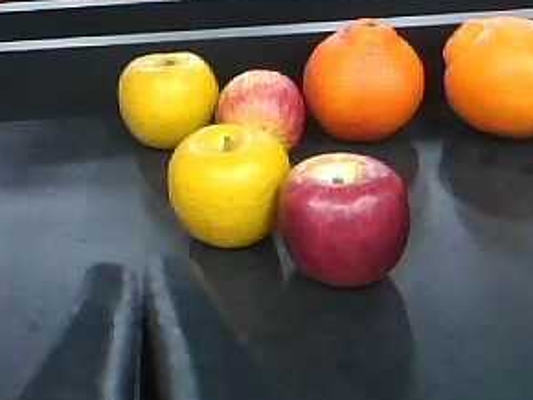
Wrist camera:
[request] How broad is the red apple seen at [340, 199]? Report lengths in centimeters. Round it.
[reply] 8 cm.
